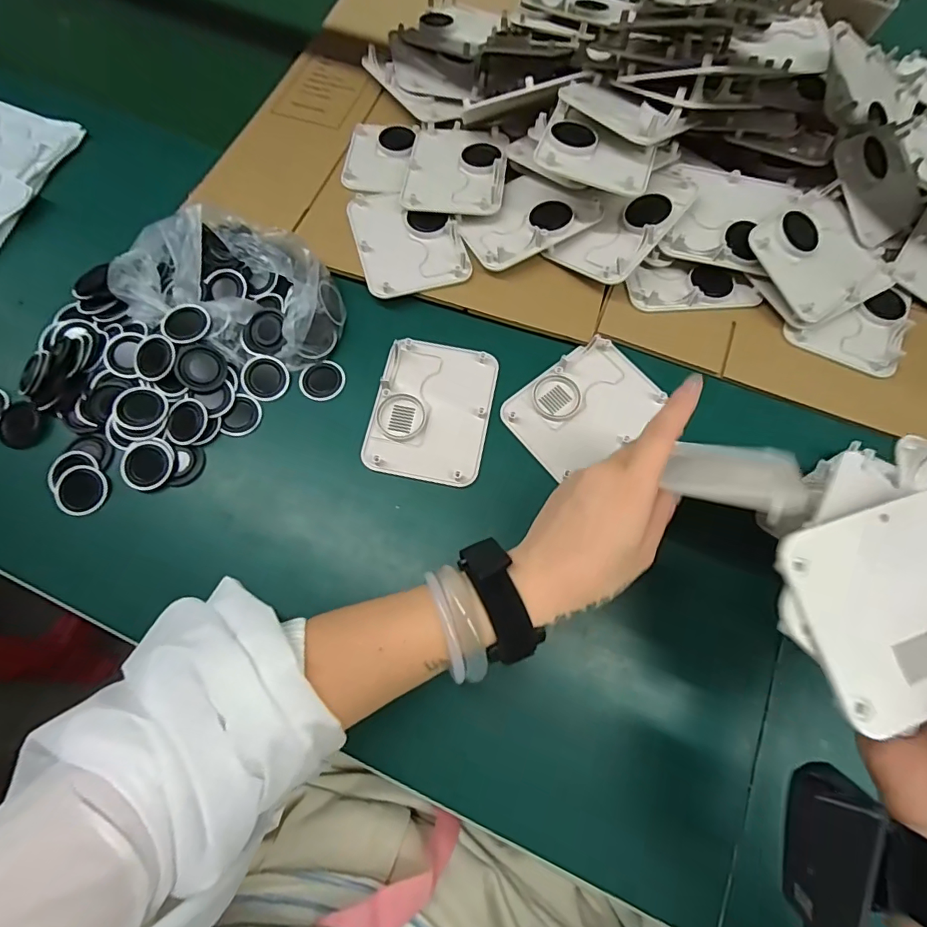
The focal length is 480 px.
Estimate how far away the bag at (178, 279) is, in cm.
41.2
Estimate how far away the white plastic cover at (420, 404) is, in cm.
40.9
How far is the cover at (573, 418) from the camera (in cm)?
41.3
